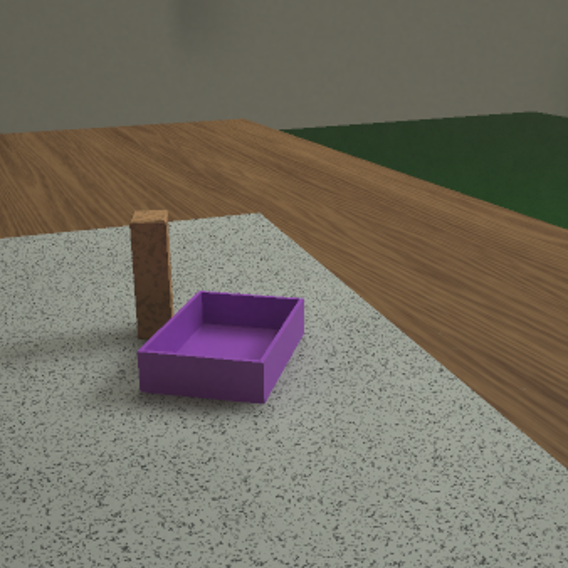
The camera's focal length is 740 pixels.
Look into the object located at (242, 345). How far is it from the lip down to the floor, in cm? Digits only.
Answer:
1.7
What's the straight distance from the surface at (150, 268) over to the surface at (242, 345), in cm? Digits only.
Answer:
5.6
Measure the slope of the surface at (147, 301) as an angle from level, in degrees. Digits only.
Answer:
90
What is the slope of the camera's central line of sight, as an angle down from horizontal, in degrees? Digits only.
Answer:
21
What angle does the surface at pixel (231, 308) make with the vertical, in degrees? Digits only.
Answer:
0
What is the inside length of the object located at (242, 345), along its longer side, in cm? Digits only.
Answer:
6.6
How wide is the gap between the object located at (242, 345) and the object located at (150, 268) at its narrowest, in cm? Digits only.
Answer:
0.8
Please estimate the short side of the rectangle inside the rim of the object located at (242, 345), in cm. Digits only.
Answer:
5.0
